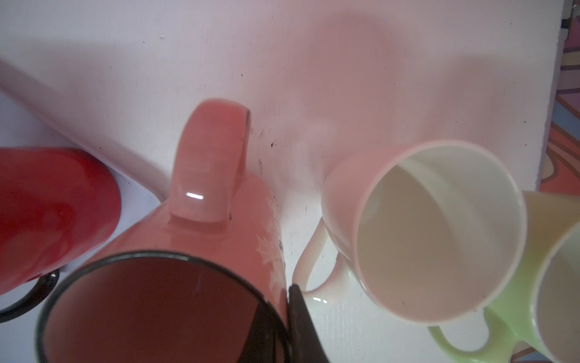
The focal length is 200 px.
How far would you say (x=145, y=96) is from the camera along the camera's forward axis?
0.567ft

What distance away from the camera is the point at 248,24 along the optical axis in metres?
0.17

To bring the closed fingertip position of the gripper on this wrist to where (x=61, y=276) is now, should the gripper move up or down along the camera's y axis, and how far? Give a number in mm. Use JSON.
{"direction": "down", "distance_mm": 33}

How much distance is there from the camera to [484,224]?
0.10 metres

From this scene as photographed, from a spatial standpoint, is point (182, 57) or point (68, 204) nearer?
point (68, 204)

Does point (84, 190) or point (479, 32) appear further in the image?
point (479, 32)

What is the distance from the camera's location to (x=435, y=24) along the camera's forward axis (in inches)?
7.03

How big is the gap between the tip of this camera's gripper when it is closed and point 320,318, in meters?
0.15

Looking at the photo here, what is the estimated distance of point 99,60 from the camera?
168mm

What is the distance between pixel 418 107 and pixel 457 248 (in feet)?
0.40

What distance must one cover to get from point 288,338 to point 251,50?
0.19 meters

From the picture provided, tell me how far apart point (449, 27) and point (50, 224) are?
333mm

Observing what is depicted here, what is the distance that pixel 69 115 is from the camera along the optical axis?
0.563 ft

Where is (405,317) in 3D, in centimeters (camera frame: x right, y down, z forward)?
(6.1, 6.1, 9.7)

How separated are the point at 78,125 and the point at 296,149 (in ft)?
0.61

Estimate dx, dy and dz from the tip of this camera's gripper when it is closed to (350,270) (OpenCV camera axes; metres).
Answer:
(0.038, -0.007, 0.010)

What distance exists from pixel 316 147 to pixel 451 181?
3.89 inches

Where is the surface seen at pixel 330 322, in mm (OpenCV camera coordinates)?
(54, 136, 207)

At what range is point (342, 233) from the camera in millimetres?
100

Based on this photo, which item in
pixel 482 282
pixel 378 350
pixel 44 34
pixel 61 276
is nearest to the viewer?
pixel 482 282

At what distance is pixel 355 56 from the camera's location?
0.584 feet

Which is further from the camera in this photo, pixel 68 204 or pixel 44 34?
pixel 44 34

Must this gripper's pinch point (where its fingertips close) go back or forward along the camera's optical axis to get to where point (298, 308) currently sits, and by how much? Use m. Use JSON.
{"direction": "back", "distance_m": 0.018}

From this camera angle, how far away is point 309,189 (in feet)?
0.62

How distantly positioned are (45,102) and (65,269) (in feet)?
0.46

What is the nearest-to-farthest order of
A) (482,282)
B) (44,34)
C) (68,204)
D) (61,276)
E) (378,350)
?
1. (482,282)
2. (68,204)
3. (44,34)
4. (61,276)
5. (378,350)

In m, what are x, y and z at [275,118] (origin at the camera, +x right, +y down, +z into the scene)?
(-0.002, -0.052, 0.180)
